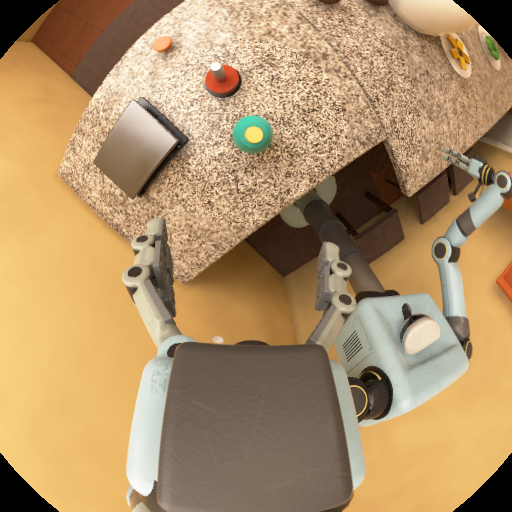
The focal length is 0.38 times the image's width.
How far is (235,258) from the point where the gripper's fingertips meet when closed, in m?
1.32

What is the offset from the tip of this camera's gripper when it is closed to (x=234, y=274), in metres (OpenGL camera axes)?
(-0.138, -0.133, -1.165)

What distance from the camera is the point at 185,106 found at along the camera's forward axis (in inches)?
17.46

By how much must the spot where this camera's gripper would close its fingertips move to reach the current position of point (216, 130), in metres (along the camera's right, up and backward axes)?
(-0.113, 0.378, -0.357)

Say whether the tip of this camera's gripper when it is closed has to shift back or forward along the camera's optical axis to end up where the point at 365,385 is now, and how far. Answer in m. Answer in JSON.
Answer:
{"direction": "forward", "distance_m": 0.124}

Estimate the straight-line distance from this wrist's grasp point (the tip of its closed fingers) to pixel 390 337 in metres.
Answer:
0.38

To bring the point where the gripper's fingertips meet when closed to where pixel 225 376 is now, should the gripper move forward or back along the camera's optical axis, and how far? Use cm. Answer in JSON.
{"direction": "back", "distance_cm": 11.6}

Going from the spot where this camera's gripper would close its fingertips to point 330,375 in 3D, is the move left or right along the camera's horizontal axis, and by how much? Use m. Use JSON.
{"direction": "right", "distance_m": 0.022}

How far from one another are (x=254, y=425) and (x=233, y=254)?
4.772ft

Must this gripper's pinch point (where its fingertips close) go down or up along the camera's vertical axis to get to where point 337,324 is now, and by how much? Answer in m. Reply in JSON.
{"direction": "down", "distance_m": 0.042}

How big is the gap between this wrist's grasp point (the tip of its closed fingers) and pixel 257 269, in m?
1.53

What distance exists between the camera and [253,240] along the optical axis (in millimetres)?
1816

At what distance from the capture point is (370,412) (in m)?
0.23

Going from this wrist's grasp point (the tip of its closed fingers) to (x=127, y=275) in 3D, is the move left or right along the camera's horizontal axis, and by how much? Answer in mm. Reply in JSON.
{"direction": "left", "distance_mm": 52}

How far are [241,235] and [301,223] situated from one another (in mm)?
837

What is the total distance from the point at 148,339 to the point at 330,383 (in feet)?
2.34

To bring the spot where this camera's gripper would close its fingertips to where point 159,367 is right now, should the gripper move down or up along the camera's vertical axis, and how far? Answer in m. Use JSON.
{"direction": "down", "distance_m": 0.040}

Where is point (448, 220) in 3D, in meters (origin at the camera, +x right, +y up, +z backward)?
(1.616, 0.298, -1.039)

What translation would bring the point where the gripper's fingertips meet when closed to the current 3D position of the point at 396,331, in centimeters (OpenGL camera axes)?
(33.9, -18.5, -20.5)

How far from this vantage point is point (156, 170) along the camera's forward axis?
1.782ft
